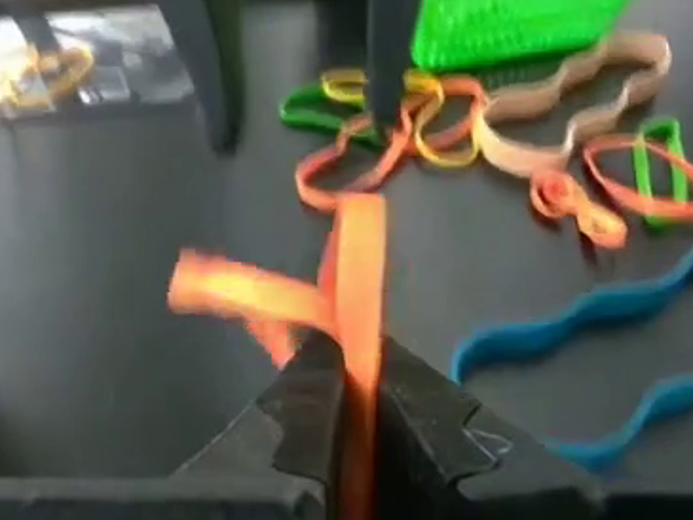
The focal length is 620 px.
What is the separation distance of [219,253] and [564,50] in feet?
0.87

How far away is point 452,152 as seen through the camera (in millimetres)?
335

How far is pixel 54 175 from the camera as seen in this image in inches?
12.98

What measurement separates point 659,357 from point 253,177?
20.3 centimetres

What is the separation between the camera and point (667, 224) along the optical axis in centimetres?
29.2

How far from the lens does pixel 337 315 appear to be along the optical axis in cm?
9.8

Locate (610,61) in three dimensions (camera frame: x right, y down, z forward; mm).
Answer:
(163, -124, 393)

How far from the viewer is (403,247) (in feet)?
0.94

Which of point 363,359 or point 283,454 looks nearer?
point 283,454

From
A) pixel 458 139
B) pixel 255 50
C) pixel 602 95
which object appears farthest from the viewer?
pixel 255 50

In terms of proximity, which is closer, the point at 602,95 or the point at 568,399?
the point at 568,399

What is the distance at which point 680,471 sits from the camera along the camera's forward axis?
21.5 cm

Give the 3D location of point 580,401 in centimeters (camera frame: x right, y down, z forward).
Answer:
(8.4, 5.1, 23.3)

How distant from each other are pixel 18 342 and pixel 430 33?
280 millimetres

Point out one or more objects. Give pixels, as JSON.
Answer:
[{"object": "orange rubber band", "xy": [342, 285]}]

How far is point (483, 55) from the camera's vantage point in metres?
0.39

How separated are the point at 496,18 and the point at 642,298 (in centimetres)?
19.9

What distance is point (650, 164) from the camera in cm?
32.0
